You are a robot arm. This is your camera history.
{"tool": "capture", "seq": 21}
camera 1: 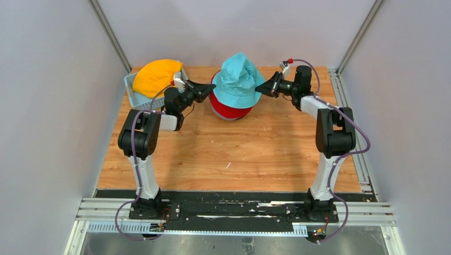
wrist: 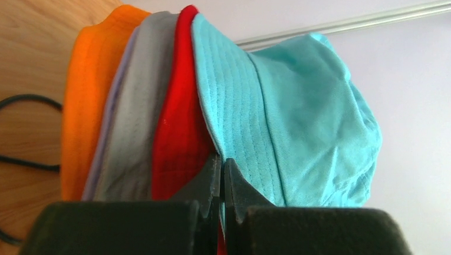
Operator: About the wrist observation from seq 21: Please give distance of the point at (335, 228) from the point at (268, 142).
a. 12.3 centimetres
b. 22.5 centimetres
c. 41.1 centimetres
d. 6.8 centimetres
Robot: a. 12.3 centimetres
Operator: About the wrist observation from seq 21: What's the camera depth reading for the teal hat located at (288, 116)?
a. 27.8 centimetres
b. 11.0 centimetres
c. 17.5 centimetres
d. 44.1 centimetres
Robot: c. 17.5 centimetres
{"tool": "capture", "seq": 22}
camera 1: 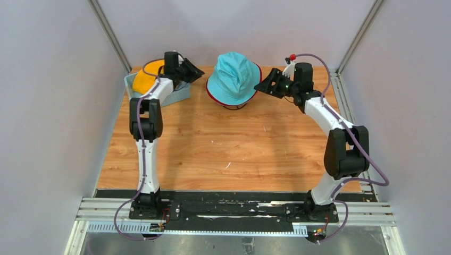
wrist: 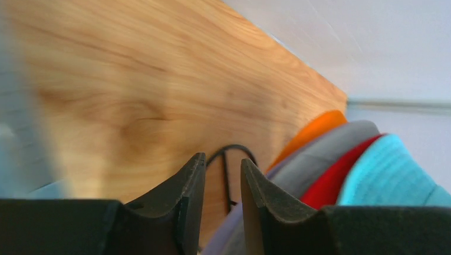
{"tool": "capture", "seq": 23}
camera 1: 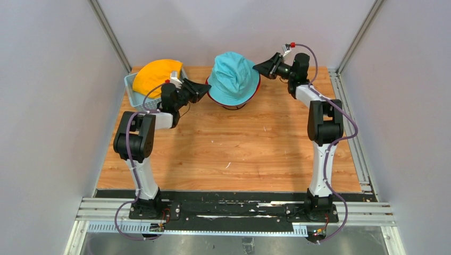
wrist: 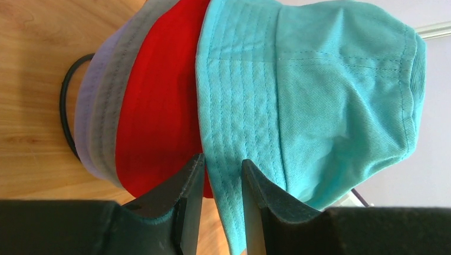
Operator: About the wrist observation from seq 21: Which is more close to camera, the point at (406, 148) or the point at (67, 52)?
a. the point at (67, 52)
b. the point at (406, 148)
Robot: a. the point at (67, 52)
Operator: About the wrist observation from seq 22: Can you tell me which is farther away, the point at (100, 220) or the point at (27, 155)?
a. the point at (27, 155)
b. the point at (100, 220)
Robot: a. the point at (27, 155)
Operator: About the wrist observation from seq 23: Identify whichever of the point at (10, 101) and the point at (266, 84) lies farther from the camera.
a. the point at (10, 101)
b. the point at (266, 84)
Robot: a. the point at (10, 101)
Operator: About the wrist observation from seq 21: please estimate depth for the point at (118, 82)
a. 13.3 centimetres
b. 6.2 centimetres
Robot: a. 13.3 centimetres
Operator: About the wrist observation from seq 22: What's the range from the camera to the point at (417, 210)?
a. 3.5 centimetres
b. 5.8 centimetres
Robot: a. 3.5 centimetres
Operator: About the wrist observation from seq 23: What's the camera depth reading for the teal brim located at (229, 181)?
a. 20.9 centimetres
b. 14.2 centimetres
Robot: b. 14.2 centimetres
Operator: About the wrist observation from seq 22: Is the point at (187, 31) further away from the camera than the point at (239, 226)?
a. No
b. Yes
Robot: b. Yes
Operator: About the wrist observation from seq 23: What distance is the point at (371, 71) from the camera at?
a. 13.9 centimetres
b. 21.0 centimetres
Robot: a. 13.9 centimetres
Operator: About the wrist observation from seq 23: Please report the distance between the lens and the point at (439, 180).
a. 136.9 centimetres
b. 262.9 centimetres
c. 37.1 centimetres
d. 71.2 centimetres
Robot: d. 71.2 centimetres
